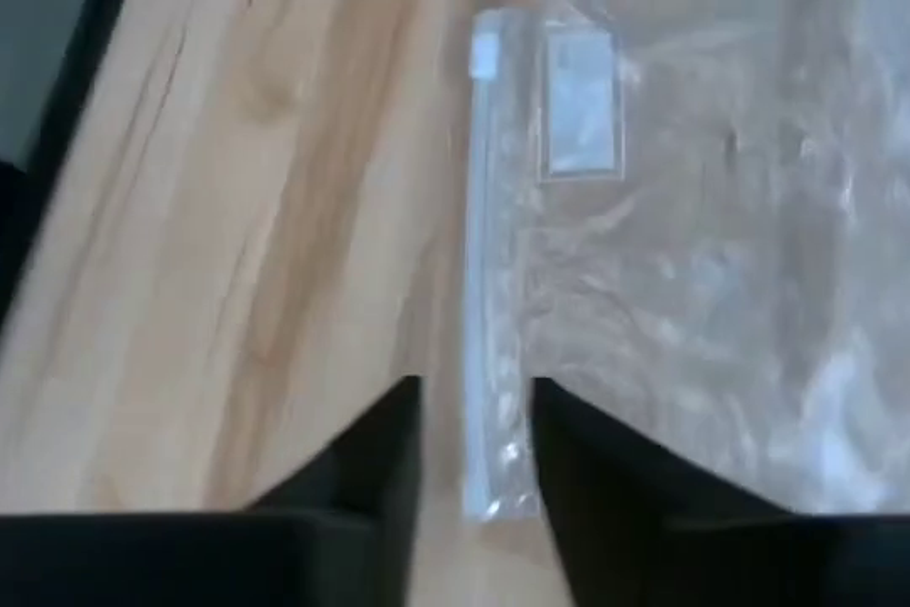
The plastic bag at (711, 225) sits on which side of the fingers, left or right?
right
how far do I still have to push forward to be even with the plastic bag
In millimeters, please. No need to be exact.
~65 mm
Point the gripper at the plastic bag: going by the camera picture, up or down?
up
